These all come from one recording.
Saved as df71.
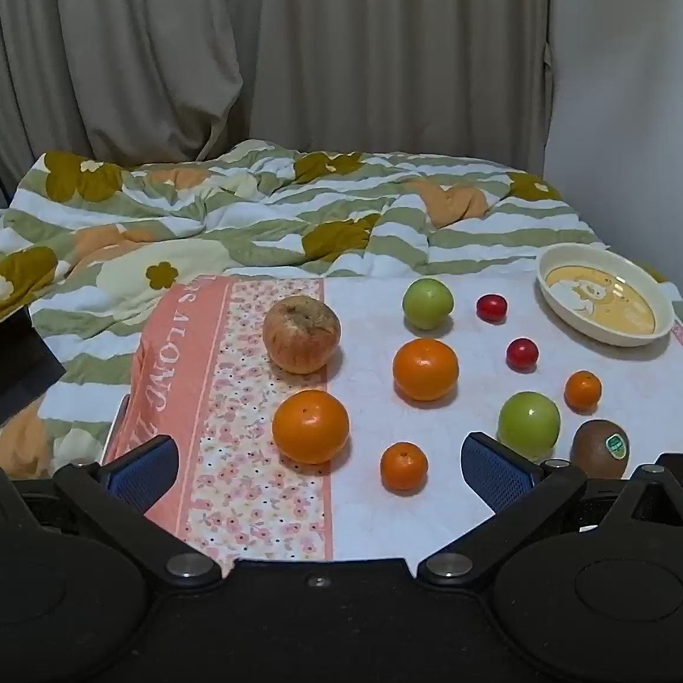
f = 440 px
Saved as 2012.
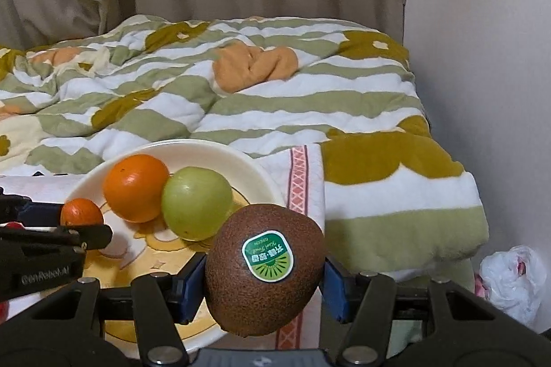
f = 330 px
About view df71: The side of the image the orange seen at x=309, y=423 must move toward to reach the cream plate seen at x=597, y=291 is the right.
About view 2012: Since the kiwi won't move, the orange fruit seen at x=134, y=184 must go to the right in the image to meet it.
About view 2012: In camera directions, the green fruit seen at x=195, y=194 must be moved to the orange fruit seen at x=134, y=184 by 2 in to the left, 0 in up and 1 in forward.
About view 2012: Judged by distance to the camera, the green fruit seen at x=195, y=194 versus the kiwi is farther.
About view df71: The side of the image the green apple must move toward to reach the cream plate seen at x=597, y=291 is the right.
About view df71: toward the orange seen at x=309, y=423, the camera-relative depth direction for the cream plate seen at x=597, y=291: closer
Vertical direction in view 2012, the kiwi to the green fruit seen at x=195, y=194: up.
